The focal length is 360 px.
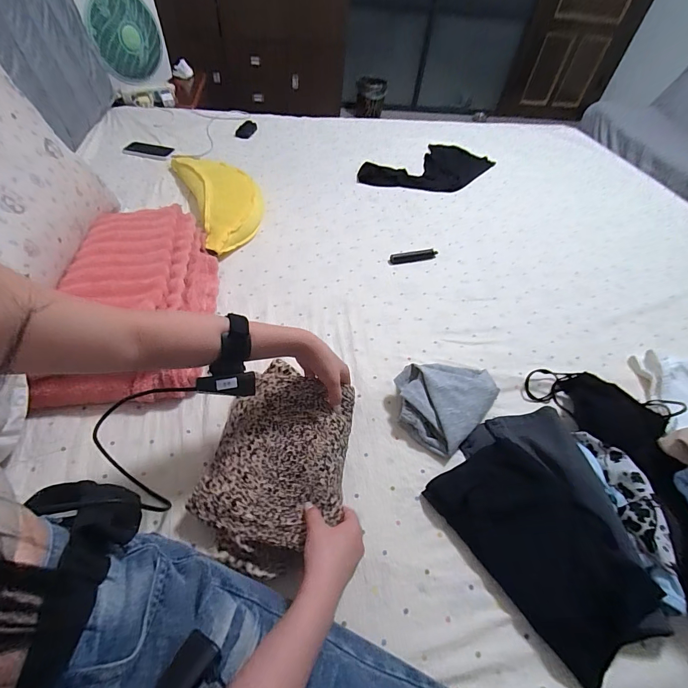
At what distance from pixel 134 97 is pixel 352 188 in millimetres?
981

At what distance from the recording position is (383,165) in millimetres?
1189

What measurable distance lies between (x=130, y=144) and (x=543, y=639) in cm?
155.9

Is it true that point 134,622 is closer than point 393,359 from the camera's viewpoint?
Yes

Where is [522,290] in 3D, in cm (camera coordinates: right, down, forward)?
(43.0, -12.8, 85.7)

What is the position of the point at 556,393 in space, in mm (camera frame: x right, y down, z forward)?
(399, 93, 672)

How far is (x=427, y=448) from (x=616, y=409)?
333mm

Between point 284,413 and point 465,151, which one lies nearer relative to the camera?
point 284,413

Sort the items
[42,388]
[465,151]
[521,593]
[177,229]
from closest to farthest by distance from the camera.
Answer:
[521,593] < [42,388] < [177,229] < [465,151]

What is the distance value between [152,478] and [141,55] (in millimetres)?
1724

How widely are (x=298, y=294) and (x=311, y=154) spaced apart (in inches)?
28.43

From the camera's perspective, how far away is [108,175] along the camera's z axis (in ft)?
3.284

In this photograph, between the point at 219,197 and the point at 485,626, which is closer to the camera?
the point at 485,626

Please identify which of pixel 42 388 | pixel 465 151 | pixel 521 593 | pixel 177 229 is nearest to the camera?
pixel 521 593

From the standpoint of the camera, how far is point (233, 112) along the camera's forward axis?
1.380 meters

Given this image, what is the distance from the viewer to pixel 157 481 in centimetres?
51.2

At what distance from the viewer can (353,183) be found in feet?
3.759

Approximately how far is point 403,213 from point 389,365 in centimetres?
57.1

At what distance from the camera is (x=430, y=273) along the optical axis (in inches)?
34.40

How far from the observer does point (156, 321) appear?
369 mm

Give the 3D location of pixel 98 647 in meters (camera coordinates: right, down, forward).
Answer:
(-0.176, 0.217, 0.256)

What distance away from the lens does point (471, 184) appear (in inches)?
47.35

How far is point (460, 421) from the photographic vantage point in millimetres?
573
